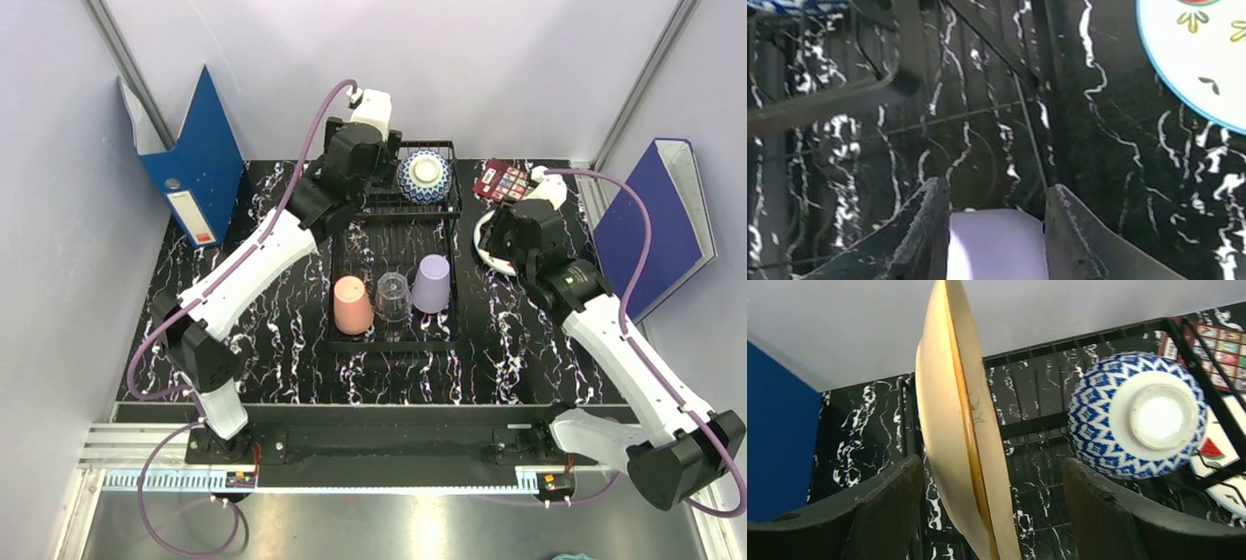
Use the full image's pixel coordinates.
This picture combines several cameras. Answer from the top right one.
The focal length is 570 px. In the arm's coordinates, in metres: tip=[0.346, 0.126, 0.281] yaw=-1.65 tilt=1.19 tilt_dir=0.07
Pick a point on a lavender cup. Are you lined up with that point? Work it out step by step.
Lavender cup: pixel (994, 277)
Spot straight below the gripper: (1139, 257)
Offset right in the image ≈ -0.055 m
Offset up in the image ≈ -0.015 m
Image right, in the arm's axes = (cos(yaw), sin(yaw)) = (cos(-1.65), sin(-1.65)) = (-0.079, -0.997)
Image up, in the arm's axes = (-sin(yaw), cos(yaw)) = (0.997, -0.079)
Move = offset right × image right + offset up × image up = -0.055 × (-0.079, -0.997) + (-0.015) × (0.997, -0.079) = (-0.011, 0.056) m
Target = tip + move = (0.346, 0.126) + (-0.011, 0.056) = (0.335, 0.182) m
Distance to move = √((-0.011)² + 0.056²) = 0.057 m
Lined up (within 0.02 m)? 0.057 ≥ 0.02, so no
